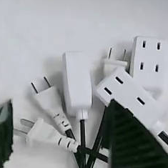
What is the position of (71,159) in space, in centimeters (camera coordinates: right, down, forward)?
(-1.0, 5.5, 24.9)

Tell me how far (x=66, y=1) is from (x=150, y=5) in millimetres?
78

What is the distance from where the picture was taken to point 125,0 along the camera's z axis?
319 millimetres

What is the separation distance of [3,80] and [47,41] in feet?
0.179

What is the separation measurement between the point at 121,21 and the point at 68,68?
87 mm

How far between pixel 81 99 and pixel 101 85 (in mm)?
18

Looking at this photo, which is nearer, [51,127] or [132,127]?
[132,127]

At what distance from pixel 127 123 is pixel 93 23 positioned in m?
0.200

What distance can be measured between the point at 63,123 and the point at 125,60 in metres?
0.079

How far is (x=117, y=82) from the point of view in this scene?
0.814 feet

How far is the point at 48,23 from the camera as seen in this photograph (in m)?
0.305

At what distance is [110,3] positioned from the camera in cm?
31.8

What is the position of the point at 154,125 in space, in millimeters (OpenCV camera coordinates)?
(50, 29, 254)

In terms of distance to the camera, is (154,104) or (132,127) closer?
(132,127)

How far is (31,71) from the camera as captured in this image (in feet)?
0.924

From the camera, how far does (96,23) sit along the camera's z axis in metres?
0.307

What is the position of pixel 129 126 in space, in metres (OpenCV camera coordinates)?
(0.015, 0.014, 0.118)

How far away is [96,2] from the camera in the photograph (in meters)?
0.318

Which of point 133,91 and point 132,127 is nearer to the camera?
point 132,127

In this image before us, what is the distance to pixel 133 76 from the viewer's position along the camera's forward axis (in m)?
0.266

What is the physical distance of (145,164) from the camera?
10.3 centimetres
